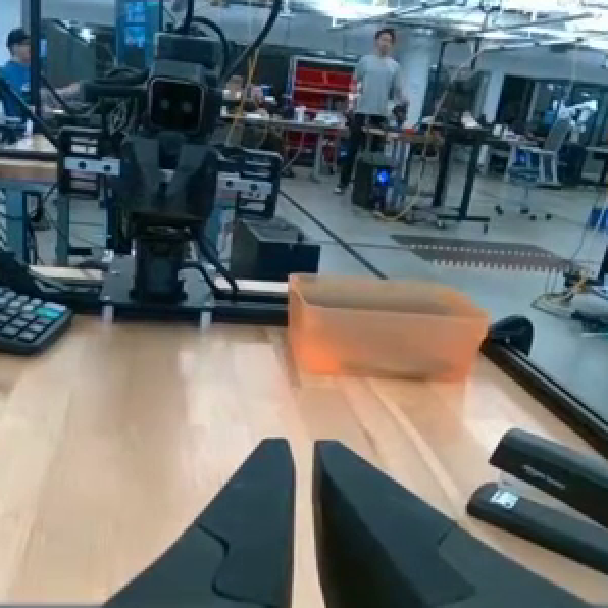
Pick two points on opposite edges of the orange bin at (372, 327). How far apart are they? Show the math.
True size ≈ 19.5 cm
Edge pixels: (289, 323), (487, 332)
Apparent size = √((487 − 289)² + (332 − 323)²) = 198 px
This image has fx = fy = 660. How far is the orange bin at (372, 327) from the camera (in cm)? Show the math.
Depth = focal length × true size / apparent size = 660 × 19.5 / 198 = 65.0 cm
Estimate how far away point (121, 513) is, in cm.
40.3
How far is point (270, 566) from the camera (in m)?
0.07
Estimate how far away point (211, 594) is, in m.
0.06
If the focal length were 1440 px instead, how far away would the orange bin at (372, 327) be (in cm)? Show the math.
Depth = focal length × true size / apparent size = 1440 × 19.5 / 198 = 141.8 cm
